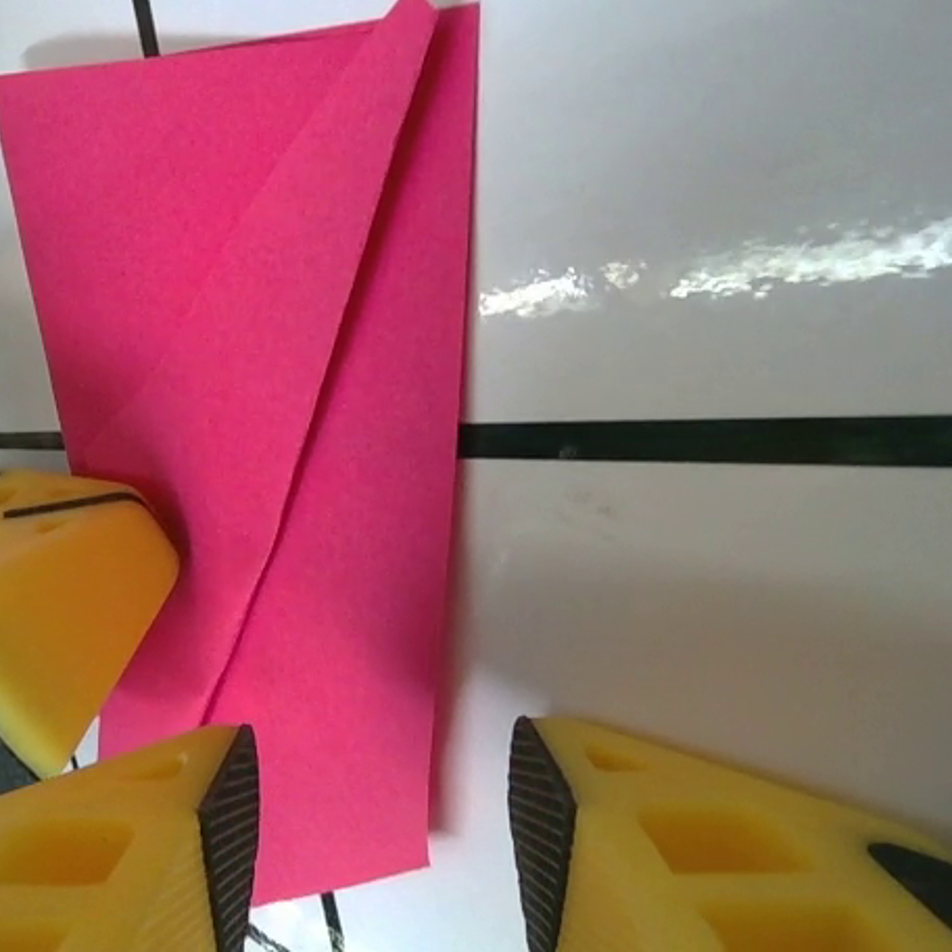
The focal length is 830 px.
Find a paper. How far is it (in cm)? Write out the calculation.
Pixel: (245, 216)
Edge pixels: (233, 49), (372, 877)
Size in the image = √((372 − 233)² + (877 − 49)²) = 840 px
True size ≈ 11.3 cm
Distance from the camera = focal length × true size ÷ size in the image = 830 × 11.3 ÷ 840 = 11.2 cm
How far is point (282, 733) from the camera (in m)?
0.125
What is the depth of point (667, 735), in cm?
8.2
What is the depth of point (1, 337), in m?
0.173
